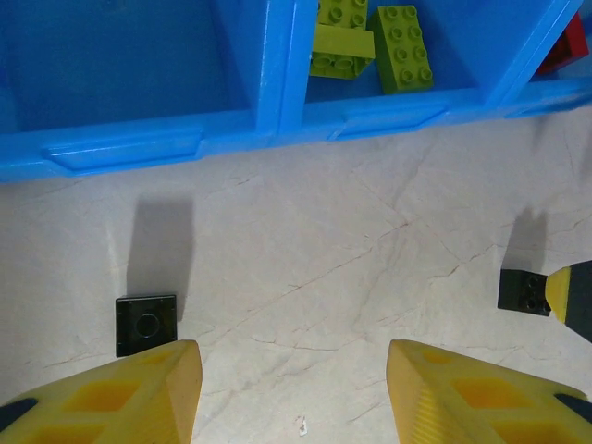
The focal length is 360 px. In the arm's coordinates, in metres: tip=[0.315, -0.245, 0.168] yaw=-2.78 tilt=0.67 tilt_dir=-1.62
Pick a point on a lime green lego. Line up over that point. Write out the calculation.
Lime green lego: at (342, 50)
Spot straight below the gripper: (223, 312)
Offset right in the picture ≈ 0.067 m
Offset up in the picture ≈ 0.167 m
Picture right, in the arm's axes = (cos(yaw), sin(yaw)) = (cos(-2.78), sin(-2.78)) = (-0.935, -0.354)
Picture up, in the arm's axes = (-sin(yaw), cos(yaw)) = (0.354, -0.935)
Move = offset right × picture right + offset up × picture up = 0.067 × (-0.935, -0.354) + 0.167 × (0.354, -0.935) = (-0.004, -0.180) m
New position = tip + move = (0.315, -0.245) + (-0.004, -0.180) = (0.311, -0.425) m
Length of the move = √((-0.004)² + (-0.180)²) = 0.180 m
Already lined up (within 0.02 m)? 0.180 ≥ 0.02, so no
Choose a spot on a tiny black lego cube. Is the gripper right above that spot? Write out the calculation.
Tiny black lego cube: at (144, 318)
Spot straight below the gripper: (223, 312)
Offset right in the picture ≈ -0.046 m
Offset up in the picture ≈ 0.000 m
Picture right, in the arm's axes = (cos(yaw), sin(yaw)) = (cos(-2.78), sin(-2.78)) = (-0.935, -0.354)
Picture up, in the arm's axes = (-sin(yaw), cos(yaw)) = (0.354, -0.935)
Move = offset right × picture right + offset up × picture up = -0.046 × (-0.935, -0.354) + 0.000 × (0.354, -0.935) = (0.043, 0.016) m
New position = tip + move = (0.315, -0.245) + (0.043, 0.016) = (0.358, -0.229) m
Length of the move = √(0.043² + 0.016²) = 0.046 m
Lined up (within 0.02 m)? 0.046 ≥ 0.02, so no
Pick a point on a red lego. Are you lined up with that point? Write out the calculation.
Red lego: at (570, 48)
Spot straight below the gripper: (223, 312)
Offset right in the picture ≈ 0.271 m
Offset up in the picture ≈ 0.205 m
Picture right, in the arm's axes = (cos(yaw), sin(yaw)) = (cos(-2.78), sin(-2.78)) = (-0.935, -0.354)
Picture up, in the arm's axes = (-sin(yaw), cos(yaw)) = (0.354, -0.935)
Move = offset right × picture right + offset up × picture up = 0.271 × (-0.935, -0.354) + 0.205 × (0.354, -0.935) = (-0.181, -0.288) m
New position = tip + move = (0.315, -0.245) + (-0.181, -0.288) = (0.134, -0.533) m
Length of the move = √((-0.181)² + (-0.288)²) = 0.340 m
Lined up (within 0.02 m)? 0.340 ≥ 0.02, so no
